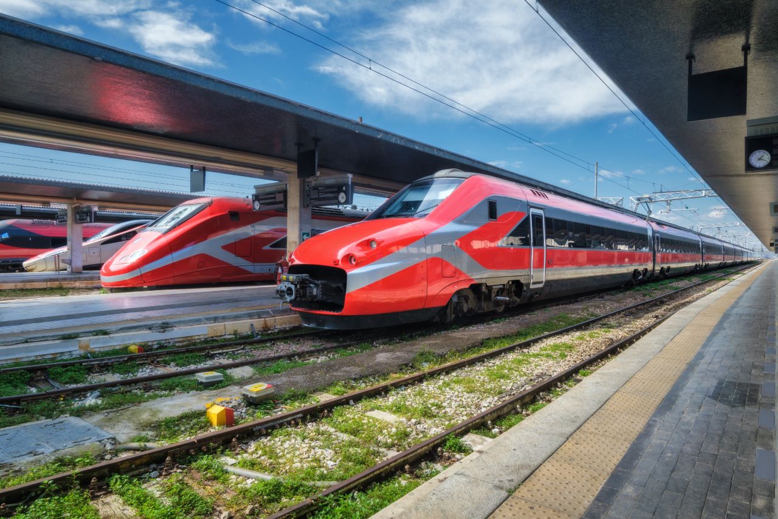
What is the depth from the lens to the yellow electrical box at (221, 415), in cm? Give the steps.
Edges: (206, 415), (234, 415)
Real span across the view ≈ 25.5 cm
Span in the image = 234 - 206 = 28 px
Focal length ≈ 440 px
Depth = focal length * real span / span in the image = 440 * 25.5 / 28 = 400.7 cm
